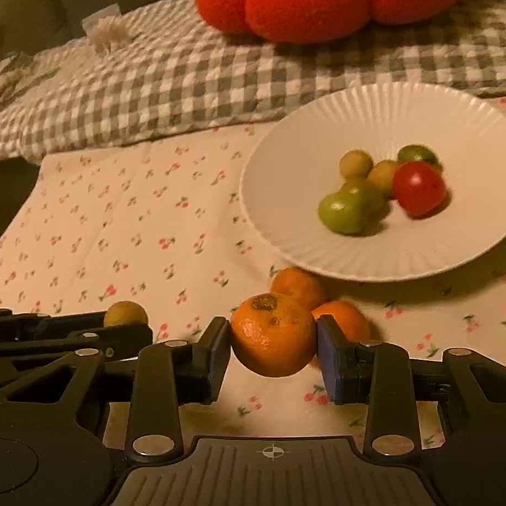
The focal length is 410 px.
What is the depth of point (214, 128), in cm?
43.8
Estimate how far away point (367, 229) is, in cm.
27.8
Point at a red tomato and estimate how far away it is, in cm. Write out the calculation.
Location: (418, 186)
Edges: (404, 164), (432, 209)
Span in pixels = √((432 - 404)² + (209 - 164)²) = 53 px
Physical span ≈ 3.7 cm
Depth = focal length · physical span / span in pixels = 410 · 3.7 / 53 = 28.6 cm
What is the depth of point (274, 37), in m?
0.39
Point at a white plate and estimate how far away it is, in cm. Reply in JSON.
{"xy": [485, 156], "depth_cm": 27.4}
